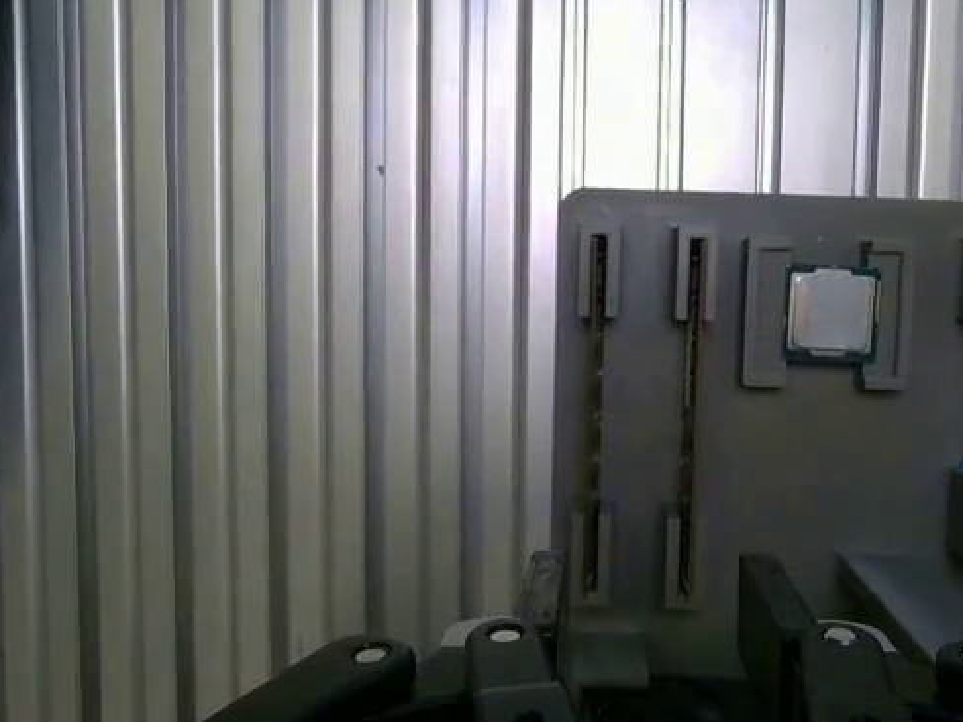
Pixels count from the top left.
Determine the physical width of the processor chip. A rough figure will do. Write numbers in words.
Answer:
Three centimetres
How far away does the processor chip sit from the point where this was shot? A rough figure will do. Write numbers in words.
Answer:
Twenty-nine centimetres
